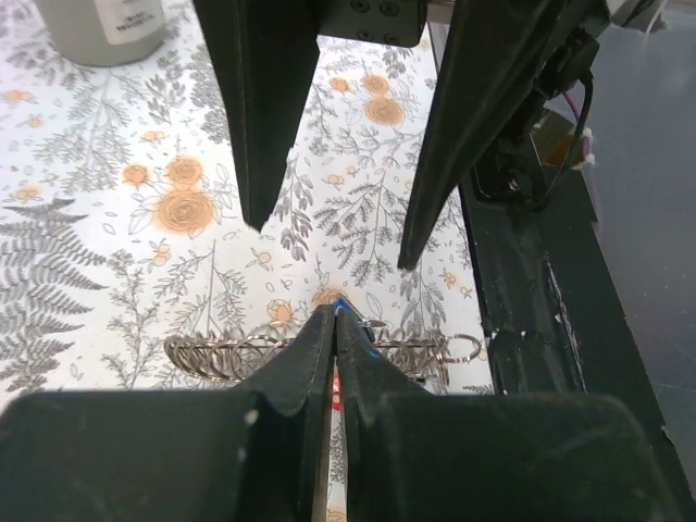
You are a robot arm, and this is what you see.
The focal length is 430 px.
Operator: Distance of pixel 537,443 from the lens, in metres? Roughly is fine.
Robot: 0.03 metres
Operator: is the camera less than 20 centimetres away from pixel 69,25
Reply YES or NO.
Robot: NO
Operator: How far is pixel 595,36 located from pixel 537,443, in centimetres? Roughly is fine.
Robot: 40 centimetres
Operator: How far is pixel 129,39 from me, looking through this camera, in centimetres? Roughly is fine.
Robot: 40 centimetres
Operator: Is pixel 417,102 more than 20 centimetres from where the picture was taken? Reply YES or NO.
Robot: YES
